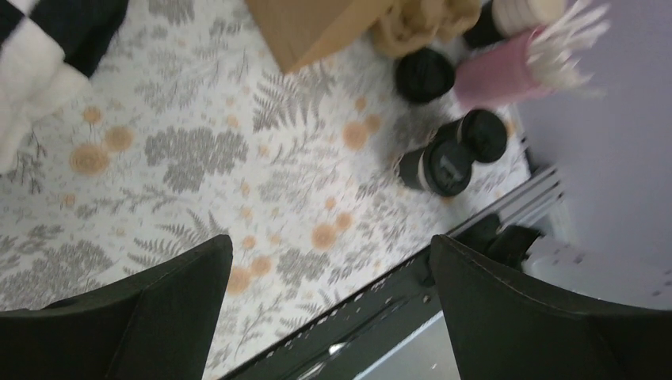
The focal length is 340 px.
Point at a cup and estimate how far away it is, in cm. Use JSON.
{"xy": [435, 168], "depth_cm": 48.2}
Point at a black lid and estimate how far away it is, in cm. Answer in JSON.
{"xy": [425, 71], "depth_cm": 57.4}
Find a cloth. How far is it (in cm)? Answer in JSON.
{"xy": [57, 32], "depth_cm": 32.1}
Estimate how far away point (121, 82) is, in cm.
42.4
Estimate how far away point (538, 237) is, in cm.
51.9
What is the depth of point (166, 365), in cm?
9.0
